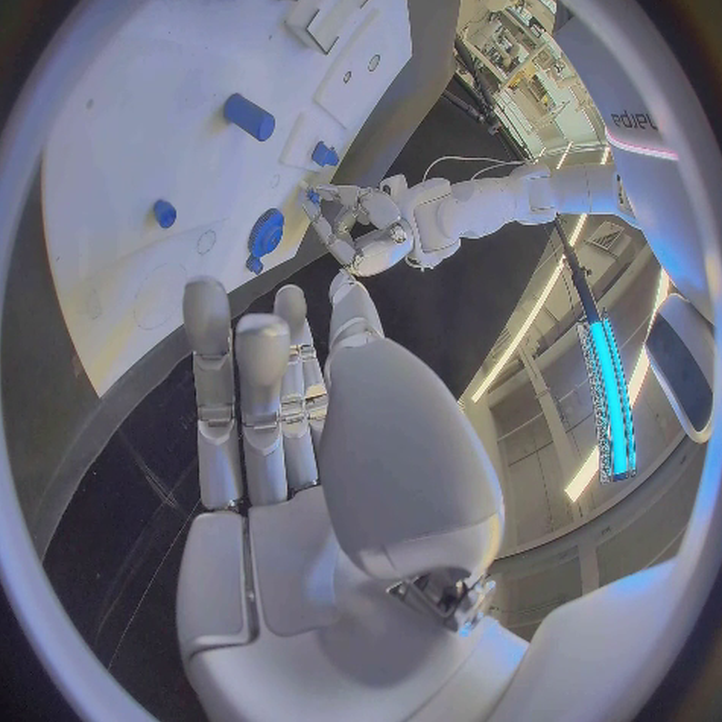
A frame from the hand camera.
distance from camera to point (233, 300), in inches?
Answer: about 11.6 in
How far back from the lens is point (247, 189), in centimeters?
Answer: about 17.0 cm
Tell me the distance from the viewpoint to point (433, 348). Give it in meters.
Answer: about 1.082 m
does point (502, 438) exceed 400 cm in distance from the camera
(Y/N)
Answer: N
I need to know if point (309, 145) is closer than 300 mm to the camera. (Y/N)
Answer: Y
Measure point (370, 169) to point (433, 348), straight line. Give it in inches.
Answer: about 31.7 in
